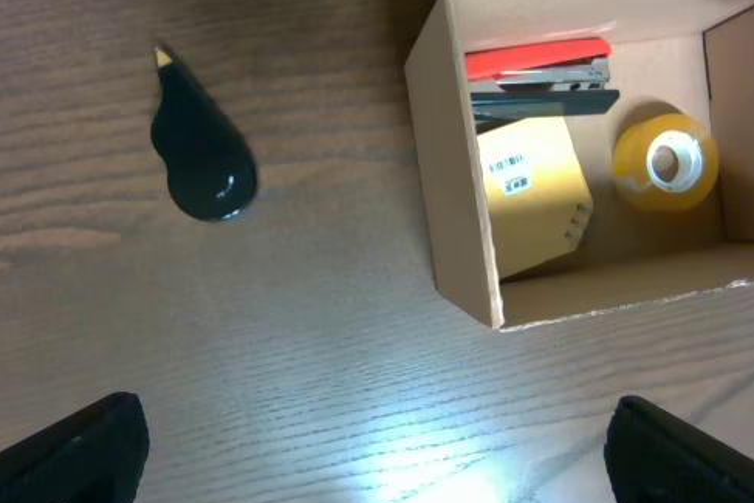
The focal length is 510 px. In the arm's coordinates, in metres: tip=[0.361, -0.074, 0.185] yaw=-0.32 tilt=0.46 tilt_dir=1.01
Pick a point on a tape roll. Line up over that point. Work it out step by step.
Tape roll: pixel (666, 157)
Spot straight below the gripper: (330, 299)
Offset right in the image ≈ 0.195 m
Offset up in the image ≈ 0.085 m
Image right, in the arm's axes = (cos(yaw), sin(yaw)) = (cos(-0.32), sin(-0.32)) = (0.949, -0.315)
Image up, in the arm's axes = (-sin(yaw), cos(yaw)) = (0.315, 0.949)
Move = offset right * image right + offset up * image up = 0.195 * (0.949, -0.315) + 0.085 * (0.315, 0.949) = (0.212, 0.019) m
Target = tip + move = (0.361, -0.074) + (0.212, 0.019) = (0.573, -0.055) m
Length of the move = sqrt(0.212^2 + 0.019^2) = 0.213 m
Lined up before moving (within 0.02 m)? 0.213 >= 0.02, so no
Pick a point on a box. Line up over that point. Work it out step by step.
Box: pixel (711, 61)
Spot straight below the gripper: (330, 299)
Offset right in the image ≈ 0.227 m
Offset up in the image ≈ 0.145 m
Image right, in the arm's axes = (cos(yaw), sin(yaw)) = (cos(-0.32), sin(-0.32)) = (0.949, -0.315)
Image up, in the arm's axes = (-sin(yaw), cos(yaw)) = (0.315, 0.949)
Move = offset right * image right + offset up * image up = 0.227 * (0.949, -0.315) + 0.145 * (0.315, 0.949) = (0.261, 0.066) m
Target = tip + move = (0.361, -0.074) + (0.261, 0.066) = (0.622, -0.008) m
Length of the move = sqrt(0.261^2 + 0.066^2) = 0.269 m
Lined up before moving (within 0.02 m)? 0.269 >= 0.02, so no
